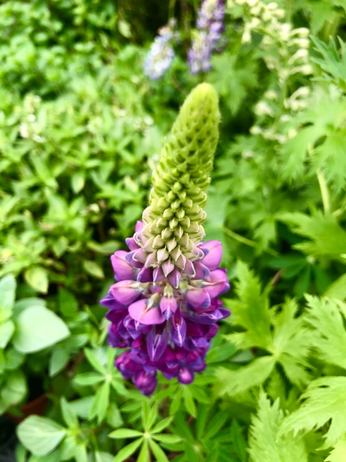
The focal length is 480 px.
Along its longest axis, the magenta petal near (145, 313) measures 0.015 m.
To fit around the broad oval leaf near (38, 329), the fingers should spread 0.029 m.
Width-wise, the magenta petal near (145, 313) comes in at 0.009 m.
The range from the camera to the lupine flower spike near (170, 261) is 0.184 m.
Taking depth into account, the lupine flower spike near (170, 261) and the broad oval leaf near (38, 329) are 0.113 m apart.
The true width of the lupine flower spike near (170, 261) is 0.044 m.
